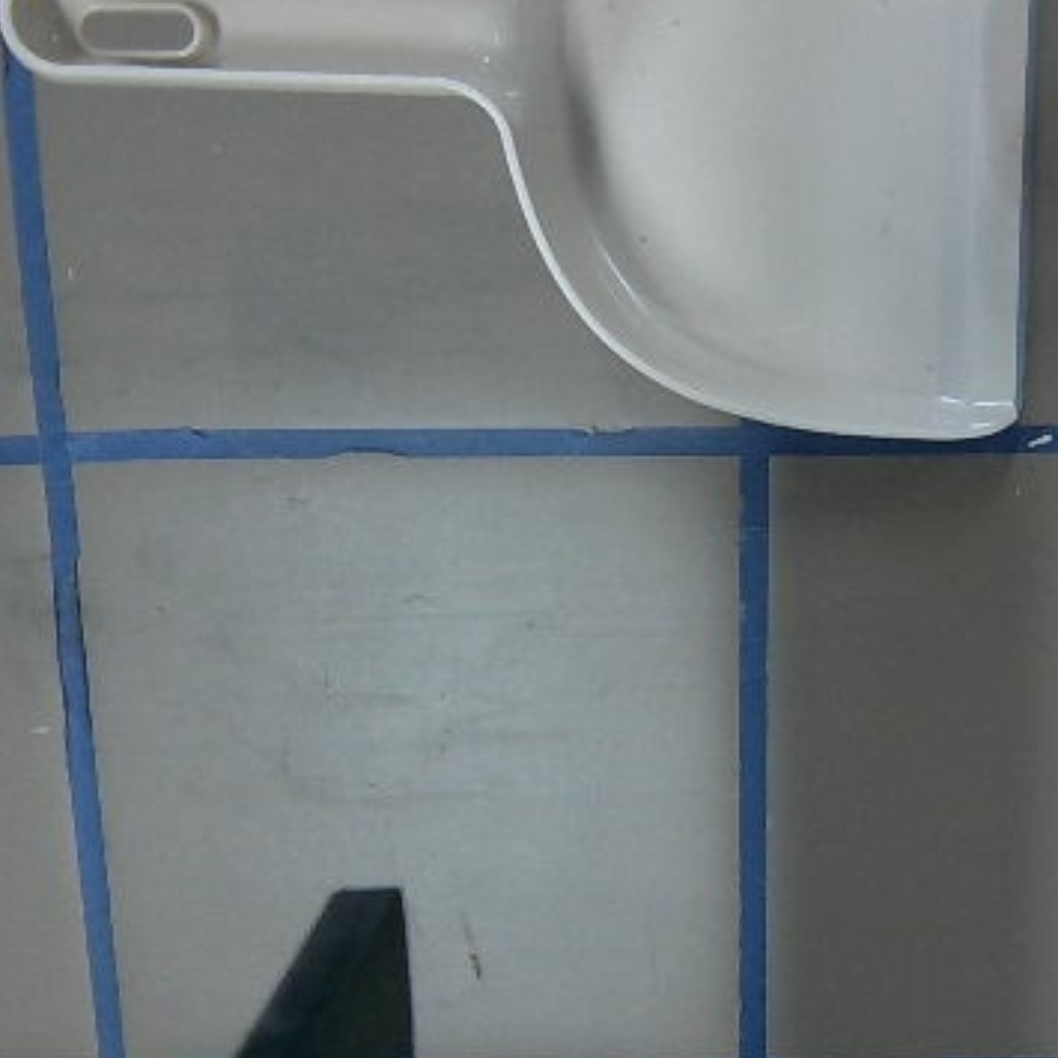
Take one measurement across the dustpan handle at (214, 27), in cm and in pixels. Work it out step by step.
Real span ≈ 13.6 cm
Endpoints: (0, 23), (507, 34)
Apparent span = √((507 − 0)² + (34 − 23)²) = 507 px
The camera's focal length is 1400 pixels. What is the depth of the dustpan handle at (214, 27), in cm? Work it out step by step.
Distance from the camera = focal length × real span ÷ apparent span = 1400 × 13.6 ÷ 507 = 37.6 cm
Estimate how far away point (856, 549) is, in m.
0.485
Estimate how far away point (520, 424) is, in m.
0.475
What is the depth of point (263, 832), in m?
0.502
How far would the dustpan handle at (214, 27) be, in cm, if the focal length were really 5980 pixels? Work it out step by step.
Distance from the camera = focal length × real span ÷ apparent span = 5980 × 13.6 ÷ 507 = 160.4 cm
